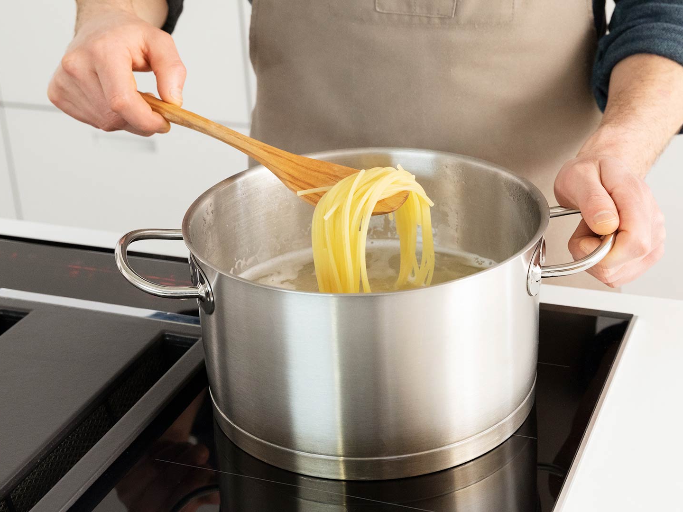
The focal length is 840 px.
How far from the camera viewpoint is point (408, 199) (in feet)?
2.65

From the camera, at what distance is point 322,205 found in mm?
767

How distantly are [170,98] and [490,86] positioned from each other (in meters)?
0.44

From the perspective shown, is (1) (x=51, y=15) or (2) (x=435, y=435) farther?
(1) (x=51, y=15)

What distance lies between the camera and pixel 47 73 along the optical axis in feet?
8.31

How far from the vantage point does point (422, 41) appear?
42.7 inches

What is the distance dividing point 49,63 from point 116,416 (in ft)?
6.63

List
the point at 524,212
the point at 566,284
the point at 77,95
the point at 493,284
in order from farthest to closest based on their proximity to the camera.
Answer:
the point at 566,284 → the point at 77,95 → the point at 524,212 → the point at 493,284

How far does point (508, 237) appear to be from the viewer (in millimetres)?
800

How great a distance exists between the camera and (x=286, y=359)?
0.58 meters

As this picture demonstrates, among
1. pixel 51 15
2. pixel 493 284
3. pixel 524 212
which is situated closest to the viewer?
pixel 493 284

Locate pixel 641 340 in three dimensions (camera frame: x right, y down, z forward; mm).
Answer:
(284, 80, 789)

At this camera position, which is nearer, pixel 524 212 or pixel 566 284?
pixel 524 212

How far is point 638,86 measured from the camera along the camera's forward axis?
973 millimetres

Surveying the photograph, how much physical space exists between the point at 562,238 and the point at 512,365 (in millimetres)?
573

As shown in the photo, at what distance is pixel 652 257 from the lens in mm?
768

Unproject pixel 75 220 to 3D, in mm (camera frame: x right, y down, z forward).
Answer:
(-858, -115, 2740)

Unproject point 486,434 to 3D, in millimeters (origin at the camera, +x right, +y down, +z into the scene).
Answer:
(112, 138, 647)

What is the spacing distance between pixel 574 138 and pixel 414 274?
0.43 metres

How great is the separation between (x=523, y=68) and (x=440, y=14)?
0.44 ft

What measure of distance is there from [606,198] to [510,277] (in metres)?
0.17

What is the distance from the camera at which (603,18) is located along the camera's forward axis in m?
1.17

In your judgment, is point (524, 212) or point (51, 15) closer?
point (524, 212)
